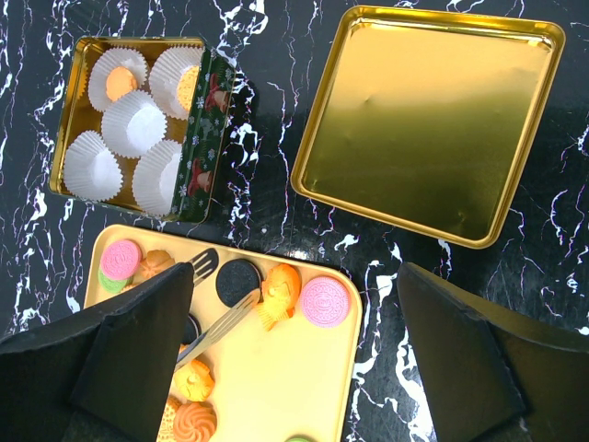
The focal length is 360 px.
What left-right shift would put the TCP in line with the gold tin @ (x=424, y=119)? I need it in centimeters. Answer: right by 10.8 cm
whats the distance gripper tips -> the yellow tray @ (x=282, y=378)
I need it in centimeters. Answer: 21.5 cm
Along the gripper's forward direction, how far do the fingertips have left to the gold tin @ (x=424, y=119)? I need it in centimeters. Answer: 17.7 cm
Work out how far the gripper fingertips are from the orange swirl @ (x=195, y=423). I need it in centimeters. Answer: 26.8 cm
